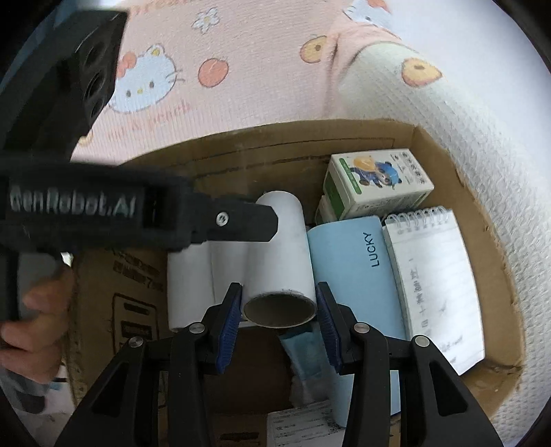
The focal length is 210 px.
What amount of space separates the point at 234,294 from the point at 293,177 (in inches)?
5.11

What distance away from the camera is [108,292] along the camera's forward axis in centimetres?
10.8

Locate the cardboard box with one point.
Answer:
[445, 172]

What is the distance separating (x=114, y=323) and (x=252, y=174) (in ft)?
0.54

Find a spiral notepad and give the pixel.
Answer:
[437,271]

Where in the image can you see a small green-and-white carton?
(375, 182)

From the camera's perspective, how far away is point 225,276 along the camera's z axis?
0.15 meters

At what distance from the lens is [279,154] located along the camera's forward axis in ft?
0.57

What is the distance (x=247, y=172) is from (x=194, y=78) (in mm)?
326

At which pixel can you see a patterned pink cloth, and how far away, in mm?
(240,86), 358 mm

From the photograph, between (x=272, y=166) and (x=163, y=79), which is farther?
(x=163, y=79)

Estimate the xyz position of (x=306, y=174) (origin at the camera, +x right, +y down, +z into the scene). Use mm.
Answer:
(31, -53, 194)

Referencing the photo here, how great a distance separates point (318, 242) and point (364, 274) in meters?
0.04

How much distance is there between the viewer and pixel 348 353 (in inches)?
2.47

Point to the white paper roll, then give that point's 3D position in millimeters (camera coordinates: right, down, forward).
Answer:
(279,254), at (3, 13, 109)

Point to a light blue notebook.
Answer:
[347, 268]

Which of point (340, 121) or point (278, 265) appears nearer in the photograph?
point (278, 265)

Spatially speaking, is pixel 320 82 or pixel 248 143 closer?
pixel 248 143

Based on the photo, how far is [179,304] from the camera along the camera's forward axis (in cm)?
14.7

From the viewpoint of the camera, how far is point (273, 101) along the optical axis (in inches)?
15.46

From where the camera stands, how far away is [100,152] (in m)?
0.36

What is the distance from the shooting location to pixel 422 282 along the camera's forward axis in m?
0.12

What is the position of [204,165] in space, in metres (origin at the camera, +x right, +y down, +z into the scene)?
(-0.059, -0.055, 0.166)
